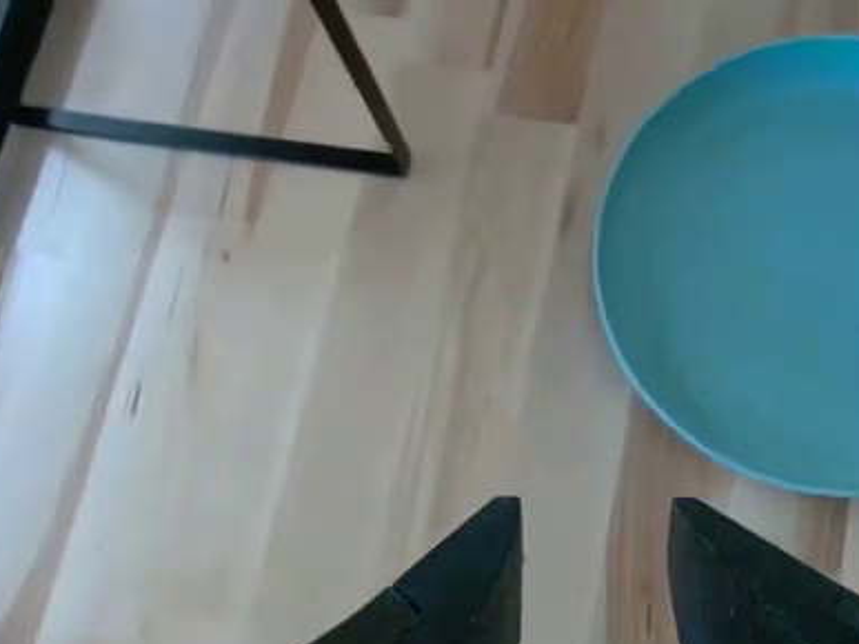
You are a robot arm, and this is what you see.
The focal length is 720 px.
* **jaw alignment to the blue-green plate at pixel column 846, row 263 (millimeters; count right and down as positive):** 114, -10
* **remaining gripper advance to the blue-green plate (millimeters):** 198
